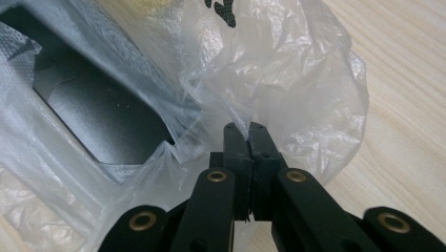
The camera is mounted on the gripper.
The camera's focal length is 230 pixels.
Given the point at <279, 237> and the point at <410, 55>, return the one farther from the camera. The point at <410, 55> is more distant.
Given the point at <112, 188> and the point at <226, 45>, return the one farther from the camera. The point at <226, 45> is more distant.
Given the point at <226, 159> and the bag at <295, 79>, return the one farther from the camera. The bag at <295, 79> is more distant.
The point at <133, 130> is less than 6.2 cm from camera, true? No.
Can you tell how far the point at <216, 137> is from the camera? Approximately 14.4 cm.
